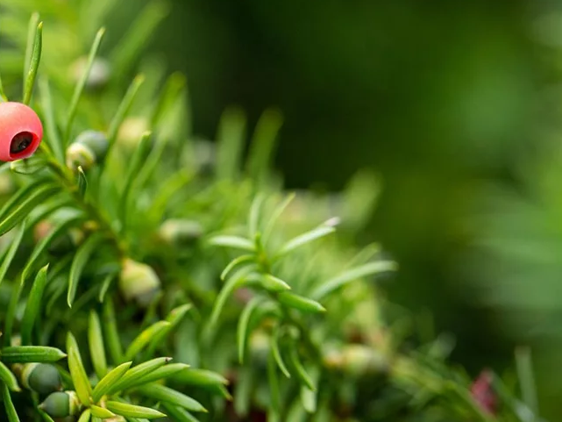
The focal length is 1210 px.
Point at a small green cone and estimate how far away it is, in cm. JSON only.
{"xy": [358, 361], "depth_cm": 19.3}
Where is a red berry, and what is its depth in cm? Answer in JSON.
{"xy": [11, 131], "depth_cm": 15.6}
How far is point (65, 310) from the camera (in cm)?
17.9
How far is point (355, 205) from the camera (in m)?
0.257
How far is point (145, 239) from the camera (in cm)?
19.3
